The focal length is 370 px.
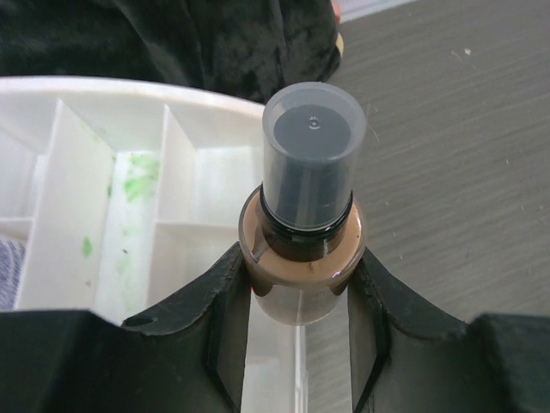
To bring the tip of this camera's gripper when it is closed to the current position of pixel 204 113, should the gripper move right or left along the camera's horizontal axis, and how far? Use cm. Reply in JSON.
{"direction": "left", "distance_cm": 4.5}

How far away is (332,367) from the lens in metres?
0.372

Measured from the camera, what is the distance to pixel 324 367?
14.66 inches

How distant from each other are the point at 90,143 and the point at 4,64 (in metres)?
0.085

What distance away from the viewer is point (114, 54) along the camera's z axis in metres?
0.251

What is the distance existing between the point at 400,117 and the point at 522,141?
150 millimetres

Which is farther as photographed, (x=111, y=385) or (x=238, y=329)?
(x=238, y=329)

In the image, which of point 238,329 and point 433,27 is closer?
point 238,329

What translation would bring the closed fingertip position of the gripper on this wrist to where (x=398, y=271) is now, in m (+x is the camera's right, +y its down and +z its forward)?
(0.126, 0.052, 0.245)

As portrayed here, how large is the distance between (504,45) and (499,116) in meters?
0.112

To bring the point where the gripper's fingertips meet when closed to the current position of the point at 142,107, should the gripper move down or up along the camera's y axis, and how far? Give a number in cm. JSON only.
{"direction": "up", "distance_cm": 6.9}

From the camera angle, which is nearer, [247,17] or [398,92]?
[247,17]

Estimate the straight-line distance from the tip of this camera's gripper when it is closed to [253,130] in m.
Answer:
0.085

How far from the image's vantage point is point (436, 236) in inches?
15.83

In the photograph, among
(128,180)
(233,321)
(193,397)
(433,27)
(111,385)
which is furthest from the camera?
(433,27)

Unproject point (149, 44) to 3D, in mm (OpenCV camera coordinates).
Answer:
(-82, -107, 252)

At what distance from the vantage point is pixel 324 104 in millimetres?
77

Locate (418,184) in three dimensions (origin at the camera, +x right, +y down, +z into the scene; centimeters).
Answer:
(16.8, -2.6, 42.3)

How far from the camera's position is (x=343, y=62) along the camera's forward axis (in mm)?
487

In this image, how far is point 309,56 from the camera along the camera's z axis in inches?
15.51

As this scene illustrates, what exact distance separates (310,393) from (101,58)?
1.116 ft

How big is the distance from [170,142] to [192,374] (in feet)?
0.472

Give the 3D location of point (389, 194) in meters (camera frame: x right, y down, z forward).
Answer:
(0.134, -0.014, 0.423)

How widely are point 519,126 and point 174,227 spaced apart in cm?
44.3

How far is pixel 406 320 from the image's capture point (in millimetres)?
73

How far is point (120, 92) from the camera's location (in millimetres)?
188

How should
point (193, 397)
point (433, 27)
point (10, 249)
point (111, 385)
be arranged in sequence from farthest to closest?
1. point (433, 27)
2. point (10, 249)
3. point (193, 397)
4. point (111, 385)
